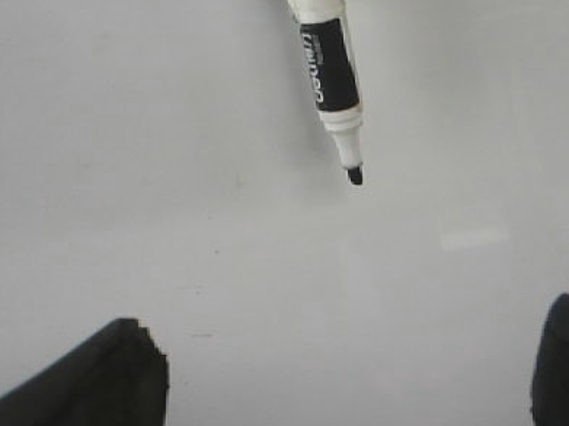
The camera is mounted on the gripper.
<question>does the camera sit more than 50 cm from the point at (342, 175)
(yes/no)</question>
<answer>No.</answer>
